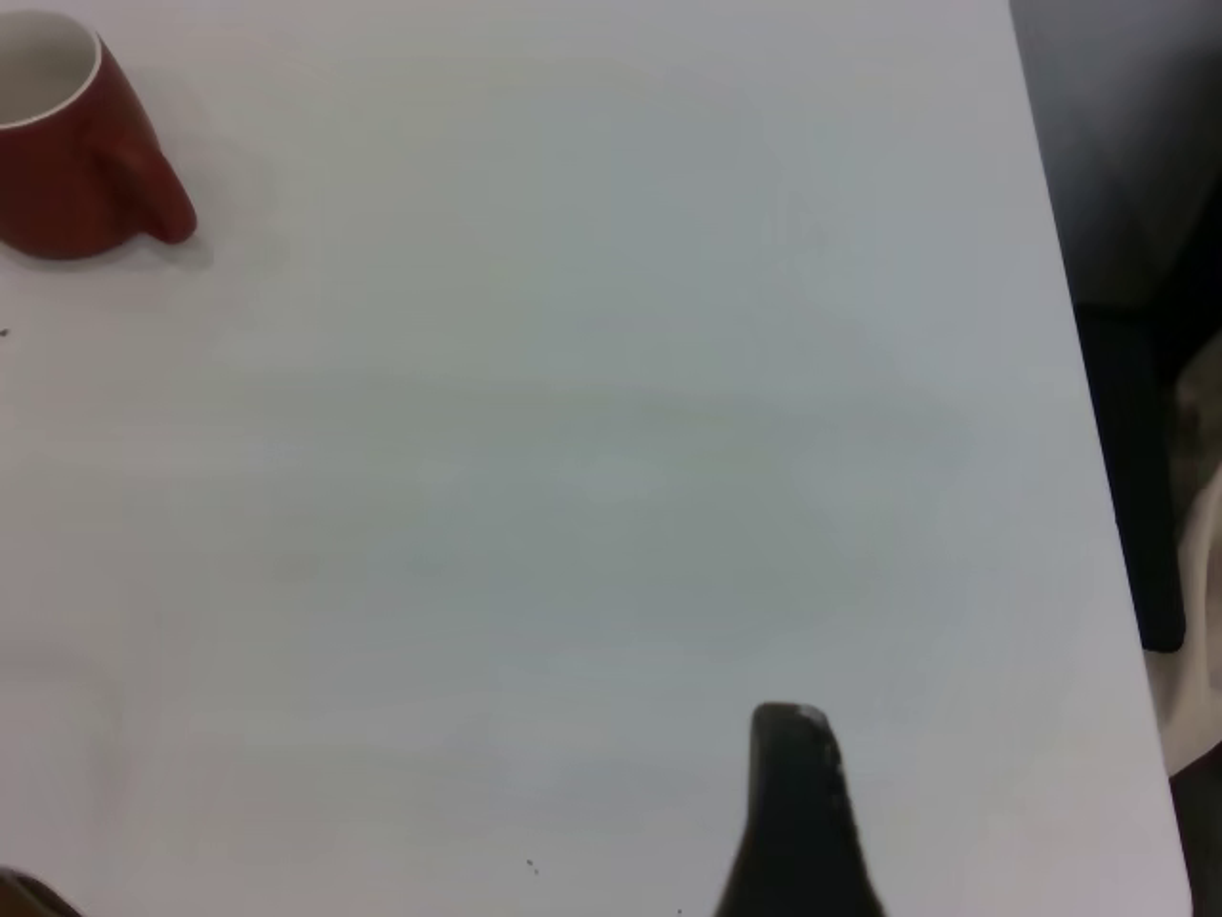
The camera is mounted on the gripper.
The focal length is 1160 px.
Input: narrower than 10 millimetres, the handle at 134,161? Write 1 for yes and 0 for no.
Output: 0
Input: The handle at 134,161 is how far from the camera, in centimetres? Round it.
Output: about 52 centimetres
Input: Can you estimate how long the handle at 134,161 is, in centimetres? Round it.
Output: about 6 centimetres
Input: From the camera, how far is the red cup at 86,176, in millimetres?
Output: about 529 millimetres
